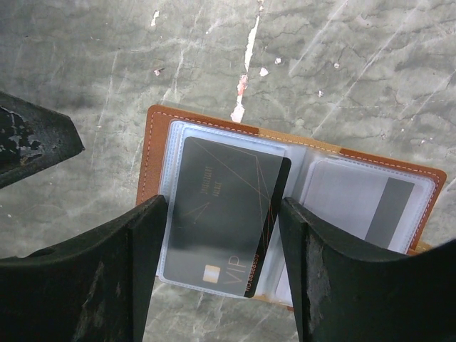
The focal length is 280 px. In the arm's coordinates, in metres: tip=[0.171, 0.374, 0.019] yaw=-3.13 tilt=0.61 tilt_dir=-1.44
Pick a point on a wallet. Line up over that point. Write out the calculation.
Wallet: at (224, 174)
Spot straight below the gripper: (227, 200)
Error right in the image ≈ -0.001 m
Error up in the image ≈ 0.017 m
Image right, in the arm's axes = (cos(yaw), sin(yaw)) = (cos(-3.13), sin(-3.13)) = (-1.000, -0.012)
Image up, in the arm's axes = (-sin(yaw), cos(yaw)) = (0.012, -1.000)
Move = error right × image right + error up × image up = -0.001 × (-1.000, -0.012) + 0.017 × (0.012, -1.000) = (0.001, -0.017) m
Target = tip + move = (0.171, 0.374) + (0.001, -0.017) = (0.172, 0.357) m
Distance to move = √(0.001² + (-0.017)²) = 0.017 m
Lined up to begin with (within 0.02 m)? 0.017 < 0.02, so yes
